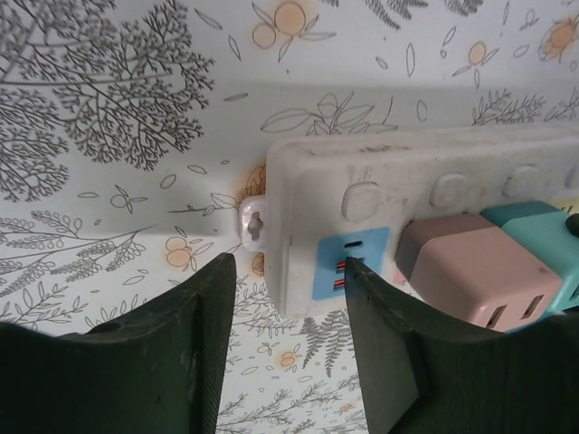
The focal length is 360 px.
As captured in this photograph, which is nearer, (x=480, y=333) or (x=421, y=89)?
(x=480, y=333)

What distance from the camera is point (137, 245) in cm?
15.0

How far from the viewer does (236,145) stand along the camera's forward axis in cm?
14.2

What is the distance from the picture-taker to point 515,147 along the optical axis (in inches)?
6.00

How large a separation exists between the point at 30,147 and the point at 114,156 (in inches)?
1.02

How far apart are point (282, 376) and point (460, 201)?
0.511 feet

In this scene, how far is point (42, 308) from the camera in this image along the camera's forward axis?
5.91 inches

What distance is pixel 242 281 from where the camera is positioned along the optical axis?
0.587 ft

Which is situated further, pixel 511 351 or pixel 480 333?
pixel 480 333

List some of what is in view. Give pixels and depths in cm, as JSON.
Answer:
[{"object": "blue socket", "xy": [369, 246], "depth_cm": 15.1}]

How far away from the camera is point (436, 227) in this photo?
0.148 meters

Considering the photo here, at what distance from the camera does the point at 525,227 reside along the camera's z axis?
149mm

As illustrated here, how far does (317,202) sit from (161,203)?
6.4cm

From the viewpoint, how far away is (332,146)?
13.5cm

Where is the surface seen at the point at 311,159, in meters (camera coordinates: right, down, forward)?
(0.009, -0.020, 0.124)

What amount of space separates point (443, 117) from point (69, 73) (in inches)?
6.13

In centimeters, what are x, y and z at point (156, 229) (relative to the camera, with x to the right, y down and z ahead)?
(-5.5, 0.5, 14.9)
